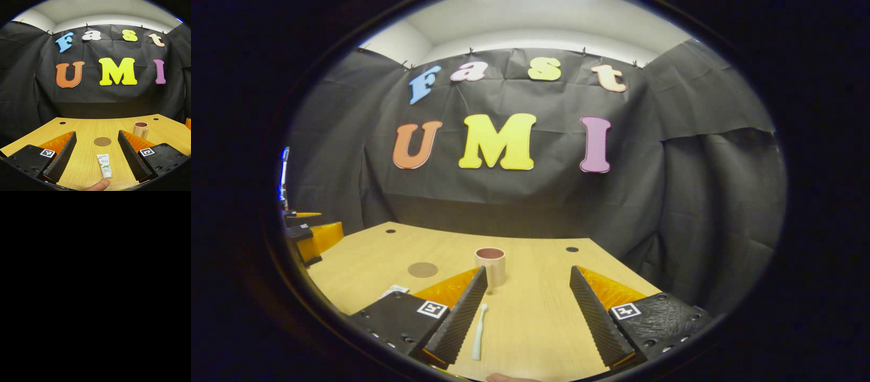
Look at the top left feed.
Of the wooden desk at (88, 130) and the beige cup at (140, 130), is the latter farther from the camera? Reply YES or NO.
NO.
How far back from the lens is the round brown coaster at (102, 141)? Use m. Just the number.
0.377
Can you estimate how far the surface at (160, 55) is from the round brown coaster at (102, 141)? Use m. Just the number.
1.024
So how far away from us is the surface at (88, 158) in this picture? Use m. Just the number.
0.244
How far is the surface at (77, 107) from where the picture was taken? Use m. Just the number.
0.745
Please report the distance between the lens and the surface at (41, 143). Use m. Just the number.
0.309
